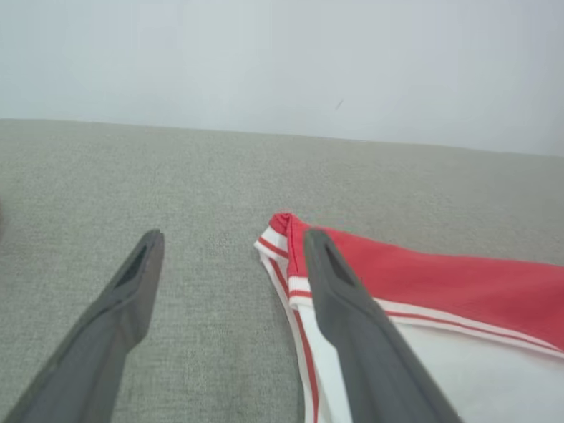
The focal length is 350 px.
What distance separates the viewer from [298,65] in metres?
0.584

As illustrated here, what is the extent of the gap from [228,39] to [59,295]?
0.475m

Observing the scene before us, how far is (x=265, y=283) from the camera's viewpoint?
22.5cm

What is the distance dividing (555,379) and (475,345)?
40 mm

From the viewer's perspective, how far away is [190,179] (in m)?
0.308

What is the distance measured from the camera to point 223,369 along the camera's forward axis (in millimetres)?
177

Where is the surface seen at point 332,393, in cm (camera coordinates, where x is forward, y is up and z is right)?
(16.2, -8.5, 2.3)

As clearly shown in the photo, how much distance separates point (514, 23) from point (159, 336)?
731 millimetres

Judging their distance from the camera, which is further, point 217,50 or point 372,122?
point 372,122

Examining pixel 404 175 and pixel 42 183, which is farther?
pixel 404 175

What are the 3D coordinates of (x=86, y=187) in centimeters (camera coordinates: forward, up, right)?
(27.2, 2.1, -16.4)

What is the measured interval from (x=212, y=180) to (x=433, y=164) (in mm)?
271

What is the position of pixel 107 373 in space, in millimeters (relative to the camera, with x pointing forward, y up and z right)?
(65, -34, -36)

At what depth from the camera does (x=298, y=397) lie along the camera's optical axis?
6.93 inches

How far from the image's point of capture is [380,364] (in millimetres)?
68

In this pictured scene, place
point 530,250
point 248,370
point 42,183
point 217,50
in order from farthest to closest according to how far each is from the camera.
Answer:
point 217,50, point 530,250, point 42,183, point 248,370

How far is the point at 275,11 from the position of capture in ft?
1.748

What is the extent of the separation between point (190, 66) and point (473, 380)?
53.7 centimetres

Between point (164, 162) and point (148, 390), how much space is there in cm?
22.2

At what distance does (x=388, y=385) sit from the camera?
0.065 metres

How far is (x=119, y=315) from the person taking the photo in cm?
7.2

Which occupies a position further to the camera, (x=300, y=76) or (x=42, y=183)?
(x=300, y=76)

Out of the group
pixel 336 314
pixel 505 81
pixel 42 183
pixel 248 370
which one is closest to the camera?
pixel 336 314
